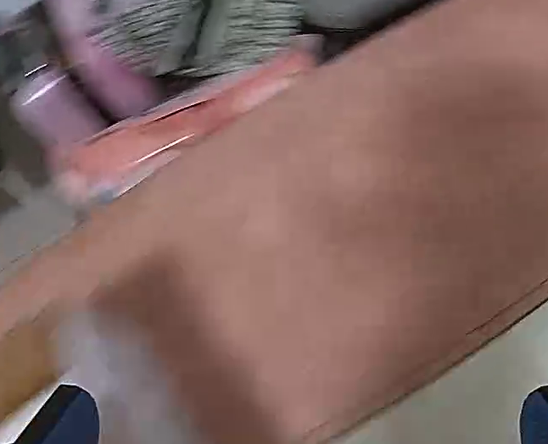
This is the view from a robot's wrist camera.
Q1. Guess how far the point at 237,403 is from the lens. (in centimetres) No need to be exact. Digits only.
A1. 31

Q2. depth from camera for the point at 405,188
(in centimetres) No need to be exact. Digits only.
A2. 34

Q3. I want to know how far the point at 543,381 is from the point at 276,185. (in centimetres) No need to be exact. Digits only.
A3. 22

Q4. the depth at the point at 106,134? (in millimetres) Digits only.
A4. 902

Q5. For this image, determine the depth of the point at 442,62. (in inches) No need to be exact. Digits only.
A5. 14

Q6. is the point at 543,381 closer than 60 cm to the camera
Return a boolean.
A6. true

